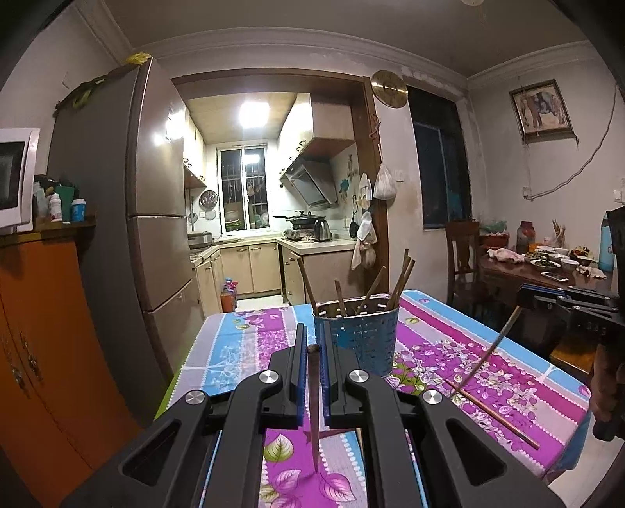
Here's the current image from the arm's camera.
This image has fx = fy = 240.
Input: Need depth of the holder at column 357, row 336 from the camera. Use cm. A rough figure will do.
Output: Approximately 38 centimeters.
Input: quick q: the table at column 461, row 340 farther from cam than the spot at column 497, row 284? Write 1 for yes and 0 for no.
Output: 0
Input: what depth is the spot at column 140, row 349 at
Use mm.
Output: It's 732 millimeters away.
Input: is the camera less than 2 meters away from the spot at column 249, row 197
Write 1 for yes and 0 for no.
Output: 0
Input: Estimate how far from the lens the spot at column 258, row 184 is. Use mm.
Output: It's 3542 millimeters away.
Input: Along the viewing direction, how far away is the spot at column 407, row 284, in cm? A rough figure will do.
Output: Somewhere near 179 centimeters.
